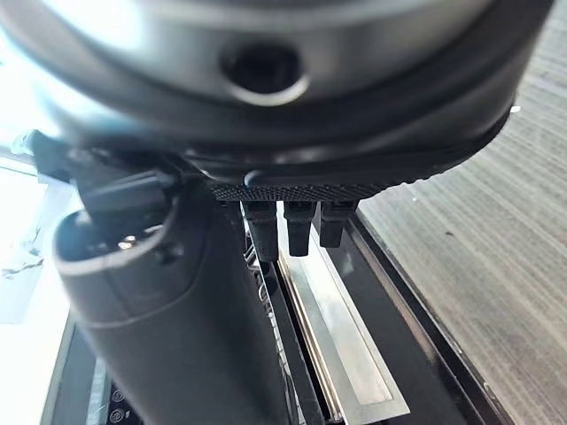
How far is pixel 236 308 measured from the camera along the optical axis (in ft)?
0.234

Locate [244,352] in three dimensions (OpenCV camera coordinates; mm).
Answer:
(-11, 36, 74)

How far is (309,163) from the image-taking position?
0.062m

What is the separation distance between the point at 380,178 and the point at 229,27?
0.048 m

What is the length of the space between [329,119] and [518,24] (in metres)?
0.033

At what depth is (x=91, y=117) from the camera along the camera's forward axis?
0.051 meters

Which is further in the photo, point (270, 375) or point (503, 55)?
point (270, 375)

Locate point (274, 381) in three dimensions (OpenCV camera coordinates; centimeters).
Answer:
(-0.3, 5.1, 8.6)

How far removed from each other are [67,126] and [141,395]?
62mm

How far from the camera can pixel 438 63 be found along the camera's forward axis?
0.156 ft

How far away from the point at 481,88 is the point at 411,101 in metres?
0.014

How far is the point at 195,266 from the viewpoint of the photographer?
59mm

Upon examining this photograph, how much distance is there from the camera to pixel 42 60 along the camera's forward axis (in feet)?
0.145

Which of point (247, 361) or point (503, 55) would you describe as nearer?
point (503, 55)

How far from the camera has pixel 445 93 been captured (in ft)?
0.170

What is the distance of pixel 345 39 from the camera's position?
0.044 m

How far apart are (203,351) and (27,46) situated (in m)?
0.067

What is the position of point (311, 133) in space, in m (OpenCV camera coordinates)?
(0.006, -0.018, 0.054)

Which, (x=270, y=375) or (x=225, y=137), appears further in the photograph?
(x=270, y=375)

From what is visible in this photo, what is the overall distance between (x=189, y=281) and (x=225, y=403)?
37mm

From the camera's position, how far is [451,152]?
6.4cm
